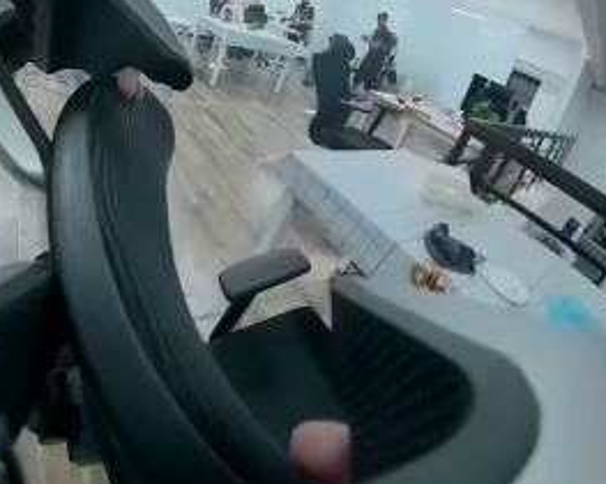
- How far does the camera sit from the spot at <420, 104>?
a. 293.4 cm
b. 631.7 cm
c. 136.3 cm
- a
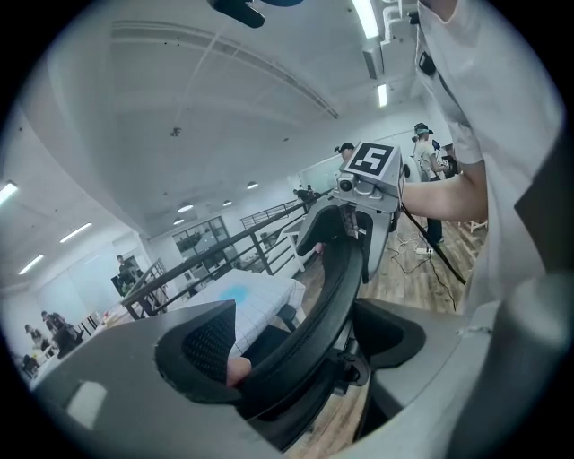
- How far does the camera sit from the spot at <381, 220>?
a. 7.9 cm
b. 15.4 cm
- b
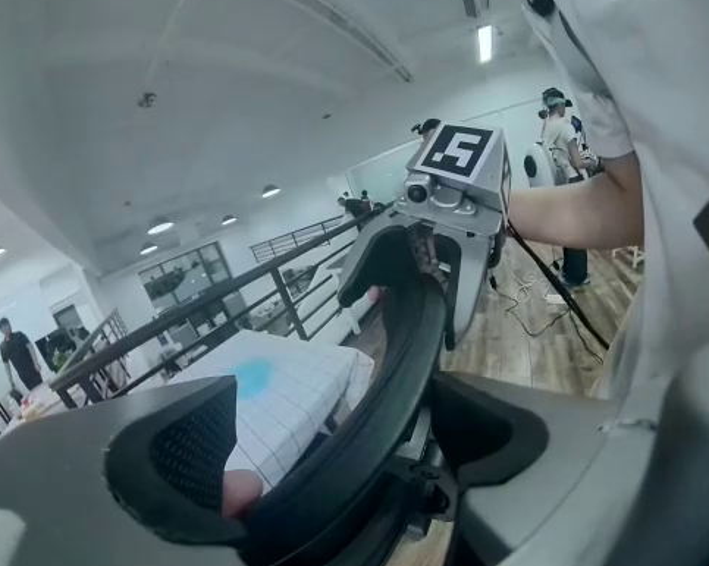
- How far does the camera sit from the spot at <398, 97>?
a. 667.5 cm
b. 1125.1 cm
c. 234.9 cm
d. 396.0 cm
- d
